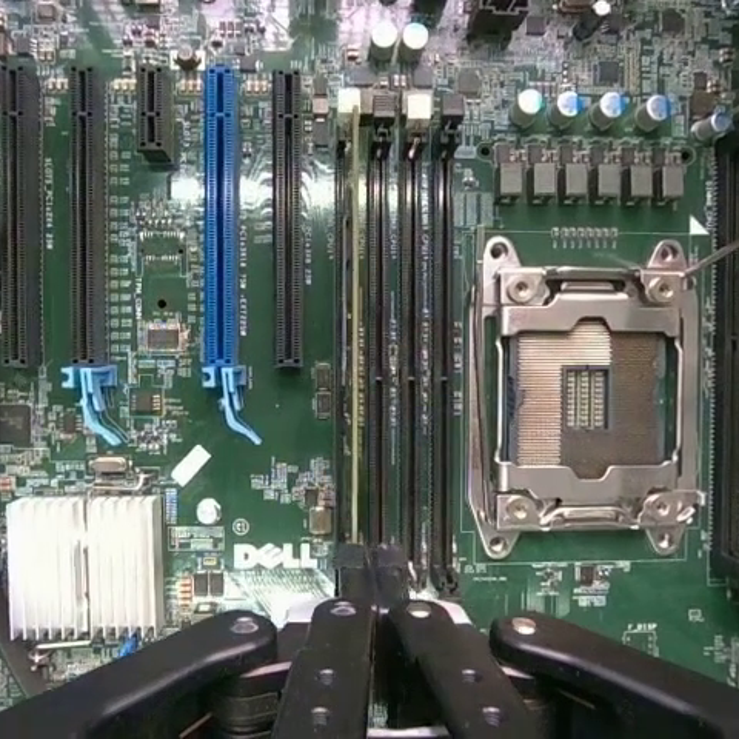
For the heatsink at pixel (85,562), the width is 0.044 m.
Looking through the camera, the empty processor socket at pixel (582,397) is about 0.195 m away.
